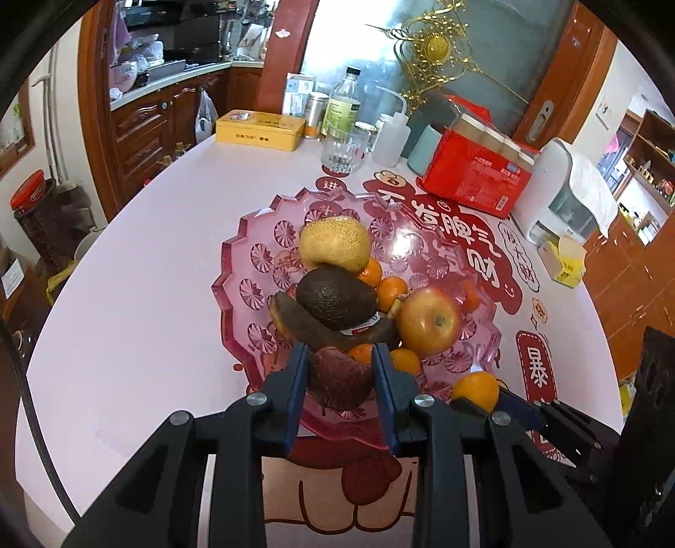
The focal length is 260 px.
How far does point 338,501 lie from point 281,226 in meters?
0.274

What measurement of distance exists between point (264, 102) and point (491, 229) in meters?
0.647

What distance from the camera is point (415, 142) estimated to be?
600 mm

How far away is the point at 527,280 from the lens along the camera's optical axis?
44.2 cm

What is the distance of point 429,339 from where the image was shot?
0.703 ft

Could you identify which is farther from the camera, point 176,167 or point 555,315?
point 555,315

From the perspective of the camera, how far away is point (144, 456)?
0.045 meters

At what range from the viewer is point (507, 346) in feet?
1.042

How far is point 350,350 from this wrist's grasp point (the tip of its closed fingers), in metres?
0.088

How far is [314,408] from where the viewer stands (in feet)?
0.516

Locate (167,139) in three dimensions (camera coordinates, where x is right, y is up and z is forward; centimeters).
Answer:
(-99.0, 86.0, 110.3)

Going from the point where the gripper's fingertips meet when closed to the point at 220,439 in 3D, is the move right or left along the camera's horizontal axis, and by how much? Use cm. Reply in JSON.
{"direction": "left", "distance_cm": 3.2}

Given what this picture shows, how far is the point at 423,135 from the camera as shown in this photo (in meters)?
0.513

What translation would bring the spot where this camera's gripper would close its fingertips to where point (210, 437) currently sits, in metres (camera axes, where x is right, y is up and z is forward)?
(-0.038, -0.011, -0.068)

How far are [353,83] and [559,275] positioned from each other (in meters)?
0.664

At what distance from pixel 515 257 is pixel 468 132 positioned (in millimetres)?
291

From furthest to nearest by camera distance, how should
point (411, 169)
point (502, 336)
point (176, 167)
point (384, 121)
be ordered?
point (411, 169) > point (384, 121) > point (176, 167) > point (502, 336)

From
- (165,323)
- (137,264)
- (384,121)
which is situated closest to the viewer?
(165,323)

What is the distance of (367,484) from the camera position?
18.0 centimetres

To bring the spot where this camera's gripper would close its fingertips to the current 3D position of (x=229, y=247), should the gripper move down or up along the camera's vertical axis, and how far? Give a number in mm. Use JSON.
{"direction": "up", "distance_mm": 69}

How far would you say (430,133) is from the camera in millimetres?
493

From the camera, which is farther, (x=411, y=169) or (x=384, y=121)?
(x=411, y=169)

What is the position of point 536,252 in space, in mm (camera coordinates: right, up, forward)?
(540, 91, 543)

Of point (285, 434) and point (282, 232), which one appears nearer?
point (285, 434)

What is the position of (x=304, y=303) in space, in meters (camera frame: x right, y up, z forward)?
(-0.028, -0.015, 0.227)

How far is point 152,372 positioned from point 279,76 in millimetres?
663

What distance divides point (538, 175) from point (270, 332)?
0.727 meters
